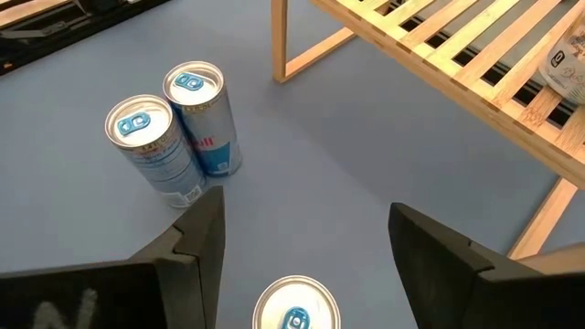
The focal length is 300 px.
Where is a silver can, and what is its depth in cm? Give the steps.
Location: (143, 127)
Opposite edges: (138, 168), (181, 128)
Apparent size = √((181 - 138)² + (168 - 128)²) = 59 px
Actual size ≈ 4.9 cm
Depth = focal length · actual size / apparent size = 300 · 4.9 / 59 = 24.9 cm
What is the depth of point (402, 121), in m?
0.421
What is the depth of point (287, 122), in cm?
40.9
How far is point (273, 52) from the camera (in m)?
0.406
